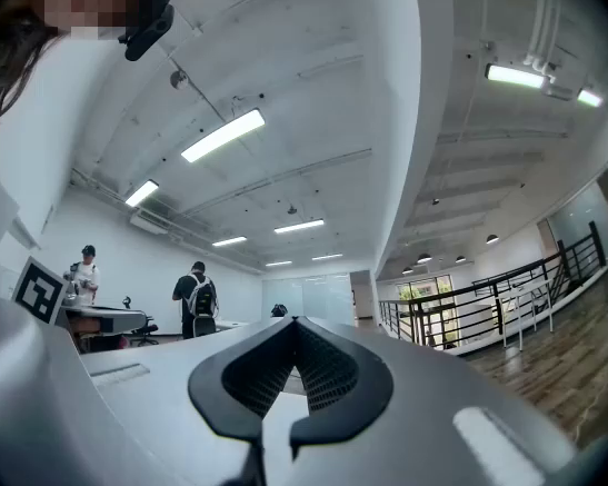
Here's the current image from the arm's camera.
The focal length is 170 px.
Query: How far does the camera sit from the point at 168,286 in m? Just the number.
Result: 3.77
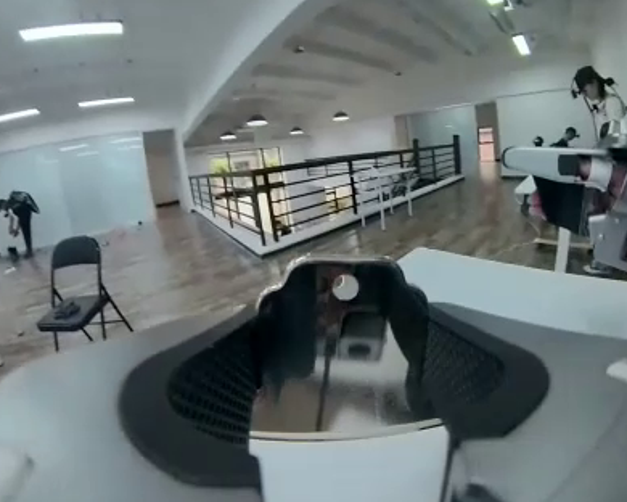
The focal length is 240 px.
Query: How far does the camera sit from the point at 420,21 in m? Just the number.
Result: 2.43
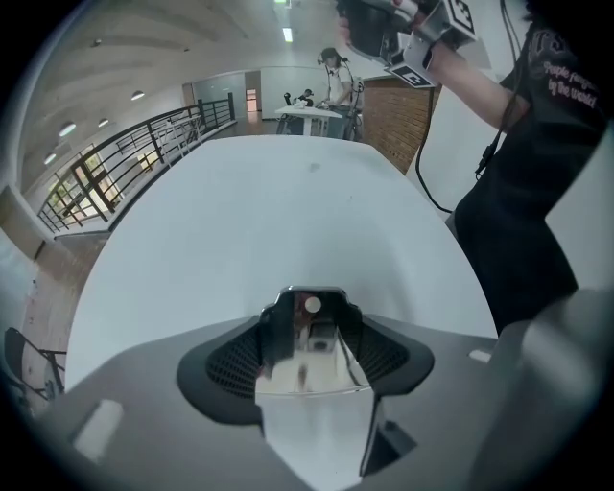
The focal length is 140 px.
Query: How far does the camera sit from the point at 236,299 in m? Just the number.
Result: 0.13
